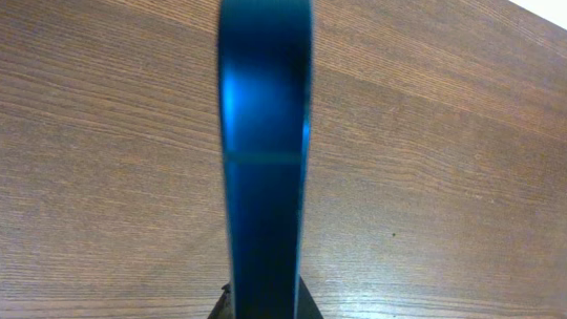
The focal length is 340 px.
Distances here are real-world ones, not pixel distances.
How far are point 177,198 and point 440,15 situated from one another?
354mm

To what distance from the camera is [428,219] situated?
42.0 cm

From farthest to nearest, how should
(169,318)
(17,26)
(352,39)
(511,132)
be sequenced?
(511,132) → (352,39) → (169,318) → (17,26)

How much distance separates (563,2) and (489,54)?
0.10 meters

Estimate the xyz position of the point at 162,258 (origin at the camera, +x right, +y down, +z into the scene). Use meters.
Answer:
(-0.110, 0.090, 0.304)

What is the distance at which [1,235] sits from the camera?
257 mm

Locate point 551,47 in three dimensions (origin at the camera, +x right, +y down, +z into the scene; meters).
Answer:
(0.367, -0.153, 0.476)

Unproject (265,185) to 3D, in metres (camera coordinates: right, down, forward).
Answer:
(-0.003, 0.004, 0.049)

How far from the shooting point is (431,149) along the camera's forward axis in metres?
0.41

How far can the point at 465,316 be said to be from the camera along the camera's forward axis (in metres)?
0.46

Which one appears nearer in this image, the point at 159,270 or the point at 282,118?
the point at 282,118

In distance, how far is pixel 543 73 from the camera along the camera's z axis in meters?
0.47

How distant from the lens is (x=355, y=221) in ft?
1.24

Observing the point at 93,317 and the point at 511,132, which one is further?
the point at 511,132

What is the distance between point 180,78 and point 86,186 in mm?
120

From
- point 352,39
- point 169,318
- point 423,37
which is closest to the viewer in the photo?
point 169,318

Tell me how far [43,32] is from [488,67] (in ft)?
1.56

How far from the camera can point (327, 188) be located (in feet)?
1.19

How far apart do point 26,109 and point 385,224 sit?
0.36m

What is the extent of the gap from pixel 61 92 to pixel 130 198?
100mm

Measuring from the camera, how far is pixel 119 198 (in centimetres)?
28.7

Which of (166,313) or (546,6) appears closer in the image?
(166,313)

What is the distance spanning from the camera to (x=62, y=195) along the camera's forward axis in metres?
0.27
